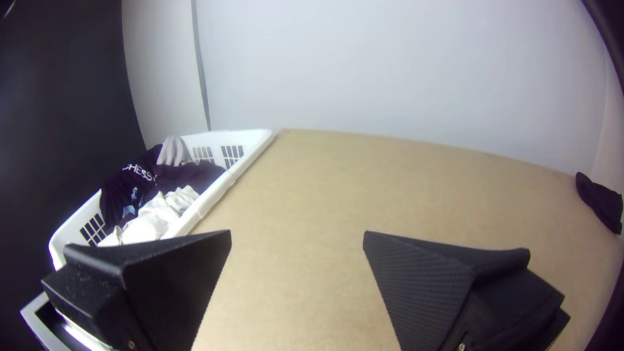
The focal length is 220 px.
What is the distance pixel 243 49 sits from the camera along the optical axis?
0.645 meters

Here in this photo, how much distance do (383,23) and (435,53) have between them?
16.8 centimetres

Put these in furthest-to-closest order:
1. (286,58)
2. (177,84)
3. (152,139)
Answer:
(152,139), (177,84), (286,58)

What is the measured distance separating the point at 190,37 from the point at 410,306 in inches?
37.93

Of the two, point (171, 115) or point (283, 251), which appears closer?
point (283, 251)

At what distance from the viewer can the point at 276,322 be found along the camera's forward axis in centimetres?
18.0

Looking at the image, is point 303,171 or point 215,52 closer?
point 303,171

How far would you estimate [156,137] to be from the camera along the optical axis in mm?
1019

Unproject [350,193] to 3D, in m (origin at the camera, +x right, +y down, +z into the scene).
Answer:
(0.085, 0.021, 0.346)

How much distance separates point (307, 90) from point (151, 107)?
32.18 inches

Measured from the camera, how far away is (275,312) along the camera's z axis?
18.9cm

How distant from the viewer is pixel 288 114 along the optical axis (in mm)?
721

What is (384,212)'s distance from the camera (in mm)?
301

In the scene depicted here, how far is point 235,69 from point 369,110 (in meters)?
0.471

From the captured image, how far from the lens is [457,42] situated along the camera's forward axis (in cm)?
41.7

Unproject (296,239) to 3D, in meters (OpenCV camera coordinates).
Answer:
(0.001, 0.074, 0.271)

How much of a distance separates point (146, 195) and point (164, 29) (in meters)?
0.712

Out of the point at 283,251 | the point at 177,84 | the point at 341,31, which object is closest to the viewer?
the point at 283,251

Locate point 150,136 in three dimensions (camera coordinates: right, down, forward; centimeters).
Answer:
(-80.7, -24.1, 103.6)

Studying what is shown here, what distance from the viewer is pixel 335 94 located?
0.635m

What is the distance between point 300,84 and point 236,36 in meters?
0.284

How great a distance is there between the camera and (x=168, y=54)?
0.737 metres

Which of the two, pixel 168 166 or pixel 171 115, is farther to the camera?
pixel 171 115
